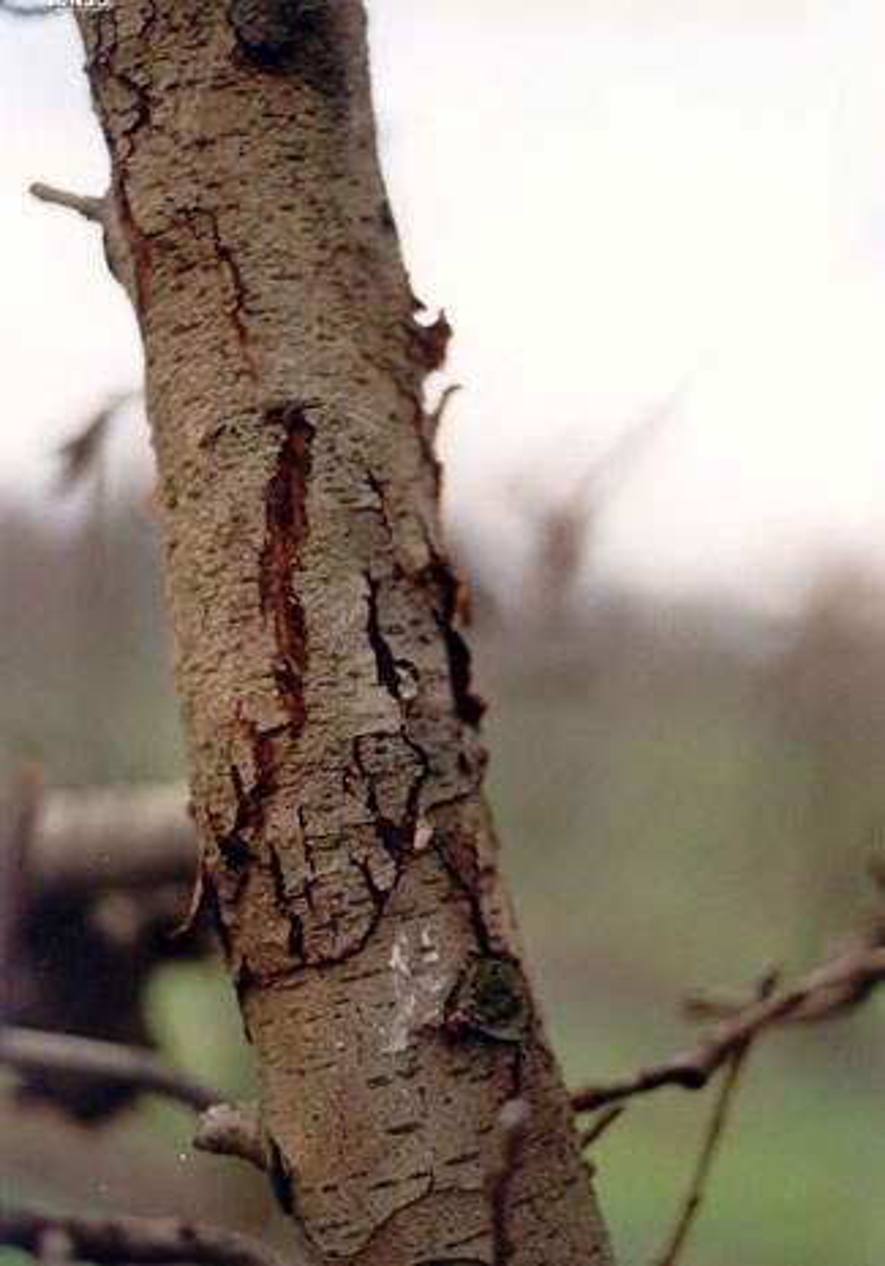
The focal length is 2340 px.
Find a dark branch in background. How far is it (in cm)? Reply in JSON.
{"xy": [113, 837], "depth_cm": 73.0}
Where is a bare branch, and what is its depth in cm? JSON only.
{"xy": [712, 1133], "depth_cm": 46.7}
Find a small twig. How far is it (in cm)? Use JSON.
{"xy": [750, 1025], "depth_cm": 46.7}
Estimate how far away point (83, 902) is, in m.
0.720
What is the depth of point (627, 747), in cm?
69.3
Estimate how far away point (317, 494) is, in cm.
41.2
